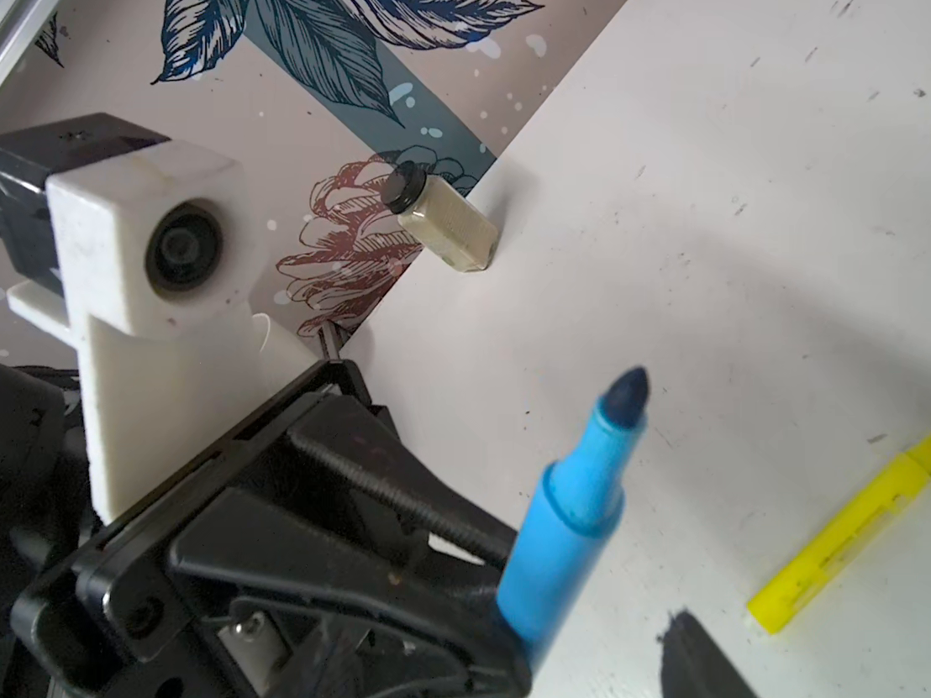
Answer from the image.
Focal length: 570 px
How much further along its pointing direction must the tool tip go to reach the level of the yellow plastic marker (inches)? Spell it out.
Five inches.
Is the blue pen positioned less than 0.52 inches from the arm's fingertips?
No.
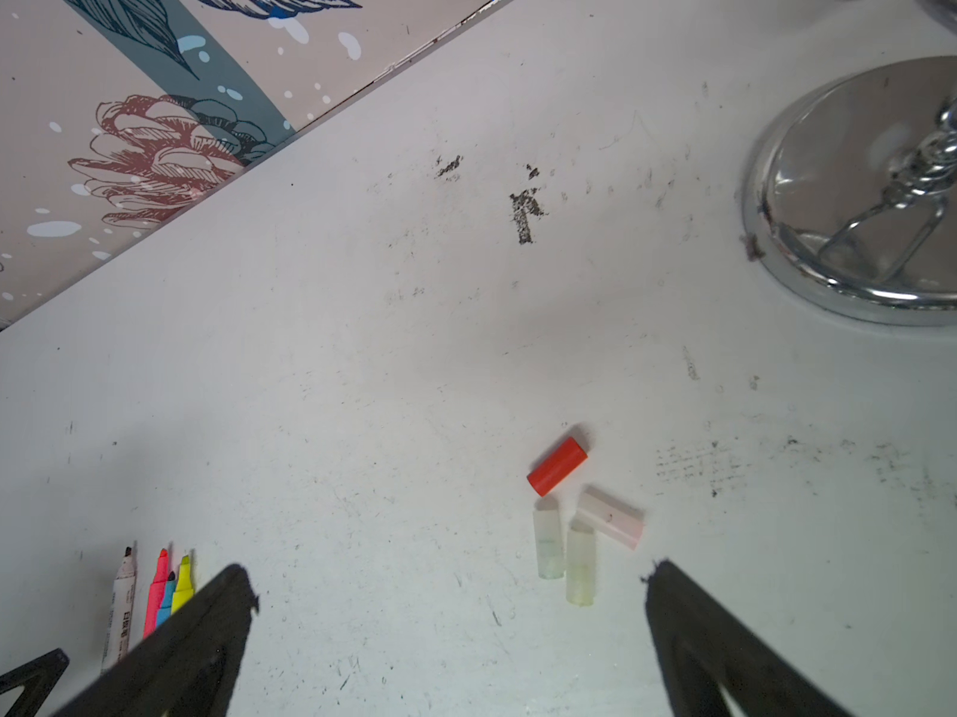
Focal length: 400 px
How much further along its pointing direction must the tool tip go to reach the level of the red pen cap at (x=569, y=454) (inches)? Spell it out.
Five inches.
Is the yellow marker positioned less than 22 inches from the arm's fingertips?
Yes.
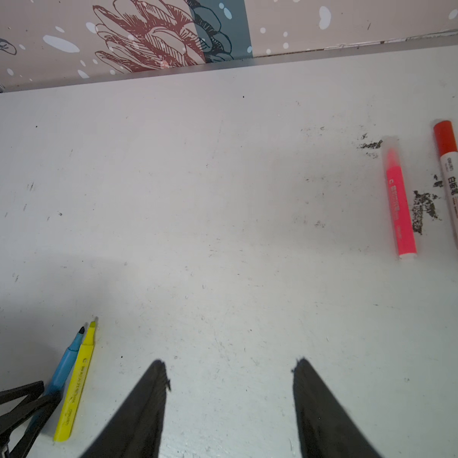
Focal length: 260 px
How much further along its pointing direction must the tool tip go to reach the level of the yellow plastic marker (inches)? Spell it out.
Four inches.
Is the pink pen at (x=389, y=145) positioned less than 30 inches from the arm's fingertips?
Yes.
